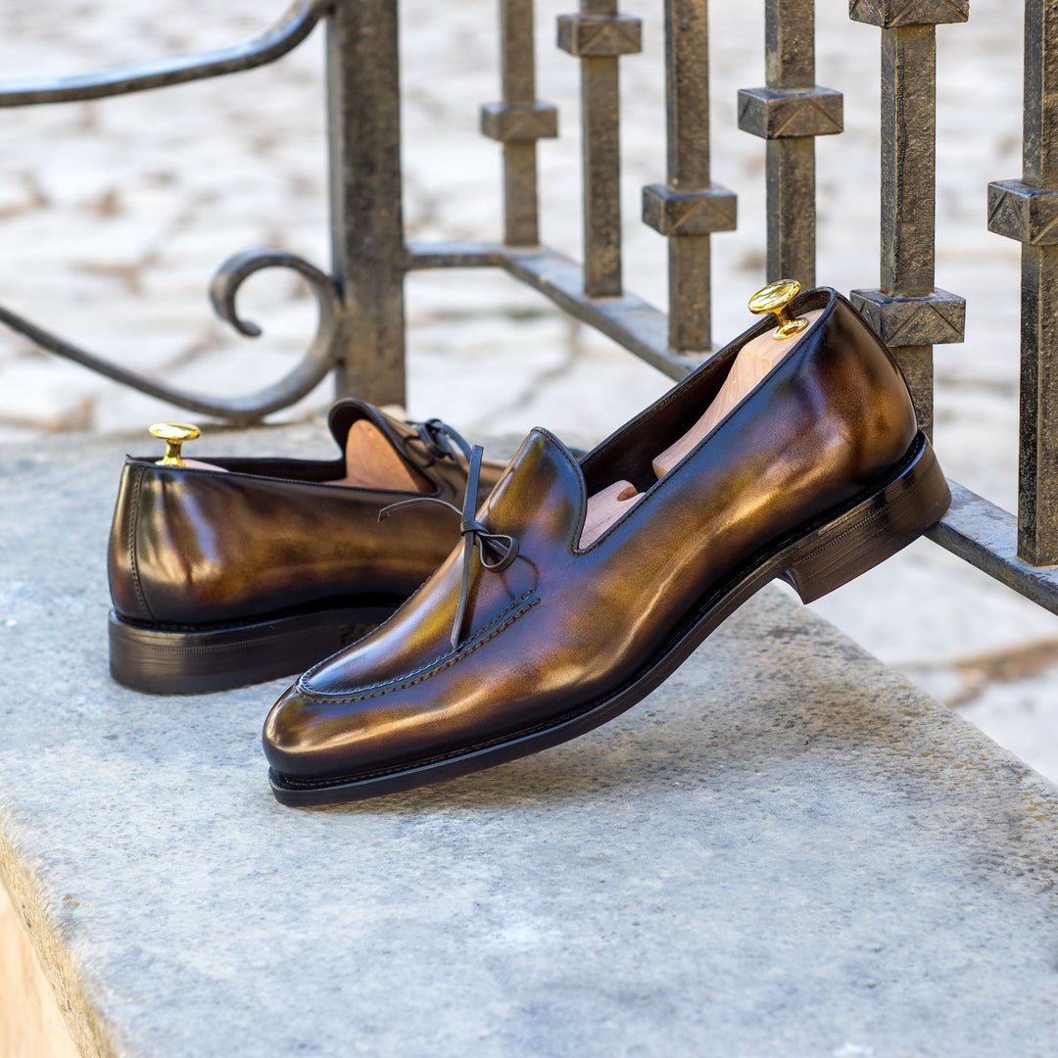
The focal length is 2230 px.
Q: How long is the brown leather loafer at (x=623, y=585), measured along its longest visible side?
A: 277 mm
Q: With the gripper opened to 200 mm, will the brown leather loafer at (x=623, y=585) fit between the fingers? (yes/no)
A: Yes
Q: How long is the leather sole at (x=788, y=559) in actual size?
A: 278 mm
